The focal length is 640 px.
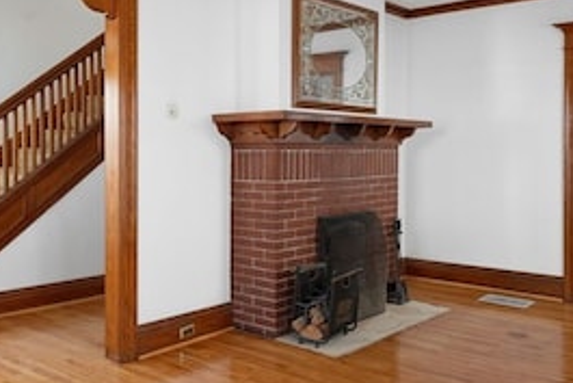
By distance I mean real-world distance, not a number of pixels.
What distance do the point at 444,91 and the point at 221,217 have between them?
2832 millimetres

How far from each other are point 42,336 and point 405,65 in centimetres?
418

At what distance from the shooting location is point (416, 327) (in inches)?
186

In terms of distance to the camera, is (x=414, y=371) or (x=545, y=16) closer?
(x=414, y=371)

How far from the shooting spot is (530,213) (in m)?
5.75

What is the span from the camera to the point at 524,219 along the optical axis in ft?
19.0

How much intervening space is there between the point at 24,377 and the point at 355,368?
1896 millimetres

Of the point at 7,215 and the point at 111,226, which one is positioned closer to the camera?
the point at 111,226

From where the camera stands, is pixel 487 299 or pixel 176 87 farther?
pixel 487 299

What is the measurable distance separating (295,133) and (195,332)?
152 cm

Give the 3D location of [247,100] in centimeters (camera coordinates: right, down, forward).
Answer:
(-29, -67, 456)

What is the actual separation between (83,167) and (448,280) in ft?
11.7

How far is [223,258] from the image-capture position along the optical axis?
4614 millimetres

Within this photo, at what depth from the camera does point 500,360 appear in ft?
13.3

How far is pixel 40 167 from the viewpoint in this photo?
5.26 meters

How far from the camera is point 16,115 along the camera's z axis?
17.4ft

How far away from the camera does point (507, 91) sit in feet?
19.2

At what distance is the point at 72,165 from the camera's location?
5470mm

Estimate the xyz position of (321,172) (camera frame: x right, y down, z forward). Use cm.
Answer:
(25, -16, 480)

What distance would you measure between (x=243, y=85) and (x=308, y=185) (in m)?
0.86

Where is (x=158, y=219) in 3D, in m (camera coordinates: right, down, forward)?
(-0.83, 0.17, 4.11)
